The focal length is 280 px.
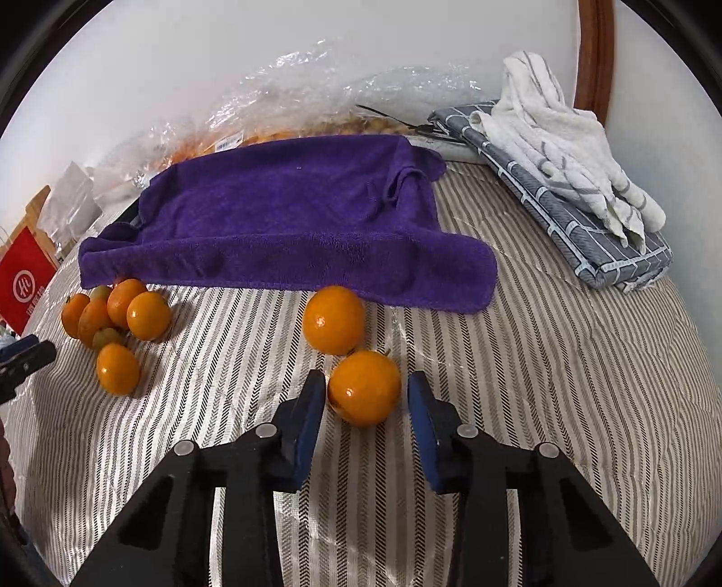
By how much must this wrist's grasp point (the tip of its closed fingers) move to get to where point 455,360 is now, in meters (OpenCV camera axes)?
(0.045, -0.009, 0.008)

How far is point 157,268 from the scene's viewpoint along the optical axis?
17.1cm

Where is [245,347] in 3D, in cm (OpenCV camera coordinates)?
(-6.9, 2.3, 14.8)

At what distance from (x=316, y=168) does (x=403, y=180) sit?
13.7cm

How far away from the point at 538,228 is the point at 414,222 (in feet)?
0.470

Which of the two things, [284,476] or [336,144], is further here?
[336,144]

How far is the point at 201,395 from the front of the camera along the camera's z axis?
0.128m

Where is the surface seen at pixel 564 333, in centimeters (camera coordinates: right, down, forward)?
(12.4, 1.7, 14.2)

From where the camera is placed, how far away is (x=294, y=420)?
3.24 inches

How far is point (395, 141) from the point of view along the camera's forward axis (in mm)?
263

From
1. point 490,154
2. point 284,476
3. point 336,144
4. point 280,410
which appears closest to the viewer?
point 284,476

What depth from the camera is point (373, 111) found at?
12.84 inches

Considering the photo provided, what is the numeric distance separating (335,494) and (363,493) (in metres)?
0.012

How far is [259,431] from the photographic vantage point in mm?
75

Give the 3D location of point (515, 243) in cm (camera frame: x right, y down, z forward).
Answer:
(12.0, -5.1, 19.7)

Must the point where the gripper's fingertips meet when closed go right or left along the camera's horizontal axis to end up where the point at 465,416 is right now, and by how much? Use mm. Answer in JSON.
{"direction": "right", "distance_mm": 45}

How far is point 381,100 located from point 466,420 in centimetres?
38.3

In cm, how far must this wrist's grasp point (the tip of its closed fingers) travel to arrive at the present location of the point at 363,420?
2.6

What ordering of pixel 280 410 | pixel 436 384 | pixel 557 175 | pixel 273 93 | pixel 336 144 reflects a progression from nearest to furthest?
1. pixel 280 410
2. pixel 436 384
3. pixel 557 175
4. pixel 336 144
5. pixel 273 93

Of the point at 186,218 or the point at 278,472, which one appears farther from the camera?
the point at 186,218

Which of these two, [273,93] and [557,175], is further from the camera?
[273,93]

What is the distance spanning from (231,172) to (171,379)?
27.7cm

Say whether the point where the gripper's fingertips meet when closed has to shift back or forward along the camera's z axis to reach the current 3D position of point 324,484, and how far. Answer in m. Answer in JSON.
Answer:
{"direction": "back", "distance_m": 0.029}

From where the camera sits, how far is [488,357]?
13.7 centimetres

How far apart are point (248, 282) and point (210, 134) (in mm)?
346

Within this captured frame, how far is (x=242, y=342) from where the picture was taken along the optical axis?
15.0 centimetres

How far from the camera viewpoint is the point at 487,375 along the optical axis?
0.427ft
